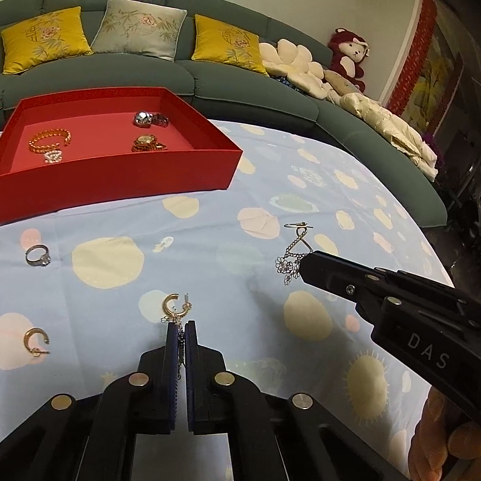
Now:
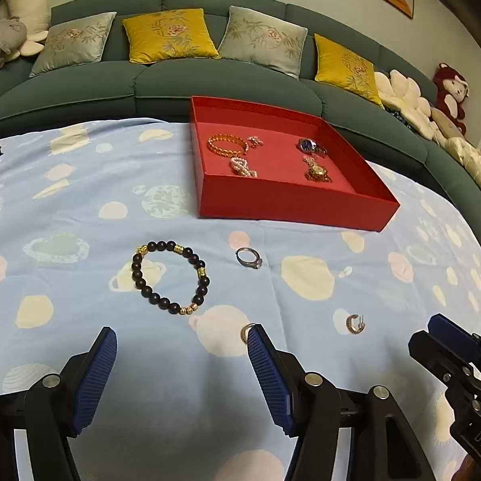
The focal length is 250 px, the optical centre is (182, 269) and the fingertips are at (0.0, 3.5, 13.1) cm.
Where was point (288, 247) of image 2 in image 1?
[85, 233]
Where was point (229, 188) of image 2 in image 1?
[15, 185]
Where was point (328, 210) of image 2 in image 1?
[143, 178]
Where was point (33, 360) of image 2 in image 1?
out of view
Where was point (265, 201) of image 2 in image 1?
[62, 188]
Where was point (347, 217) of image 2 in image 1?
[172, 180]
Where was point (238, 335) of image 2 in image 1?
[22, 344]
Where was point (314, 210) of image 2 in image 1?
[125, 182]
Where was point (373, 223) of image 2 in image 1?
[213, 180]
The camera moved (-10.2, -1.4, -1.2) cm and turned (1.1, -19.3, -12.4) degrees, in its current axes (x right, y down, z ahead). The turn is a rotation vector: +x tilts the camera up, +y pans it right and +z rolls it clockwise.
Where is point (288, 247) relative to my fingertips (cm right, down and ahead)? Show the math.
Same point in image 1: (85, 233)
Lens distortion: too large to triangulate
Estimated depth ≈ 21.5 cm
Right of the camera ≈ 9.8 cm
Down from the camera ≈ -1.9 cm
From the fingertips = (right, down, depth) − fingertips = (9.8, -1.9, 21.5) − (0.0, 3.5, 13.1) = (9.8, -5.4, 8.4) cm
Would the fingertips close on that exact spot? no
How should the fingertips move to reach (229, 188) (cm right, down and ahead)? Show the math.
Same point in image 1: (15, 185)
Lens distortion: too large to triangulate
Estimated depth ≈ 20.0 cm
Right of the camera ≈ 3.9 cm
Down from the camera ≈ -6.8 cm
From the fingertips = (right, down, depth) − fingertips = (3.9, -6.8, 20.0) − (0.0, 3.5, 13.1) = (3.9, -10.3, 6.9) cm
Would the fingertips close on that exact spot? no
